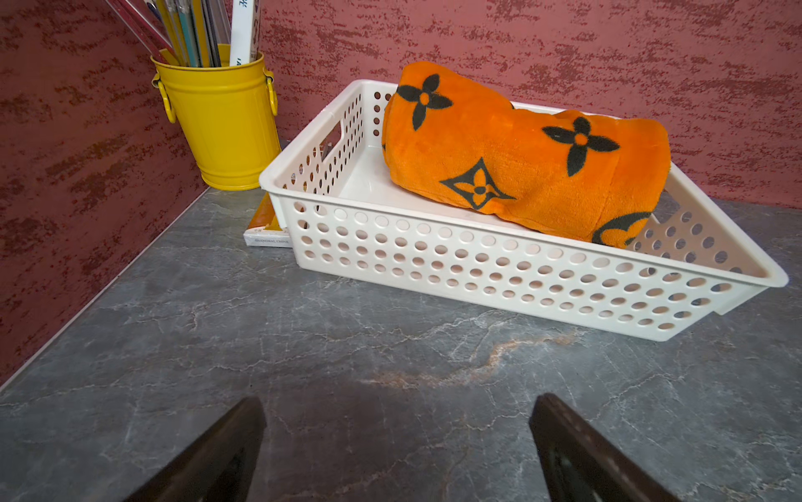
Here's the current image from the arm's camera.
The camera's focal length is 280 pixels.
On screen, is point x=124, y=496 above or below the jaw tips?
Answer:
Below.
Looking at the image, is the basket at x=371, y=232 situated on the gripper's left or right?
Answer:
Left.
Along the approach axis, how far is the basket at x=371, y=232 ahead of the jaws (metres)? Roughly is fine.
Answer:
About 0.13 metres.
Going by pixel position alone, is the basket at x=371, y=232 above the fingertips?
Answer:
Yes.
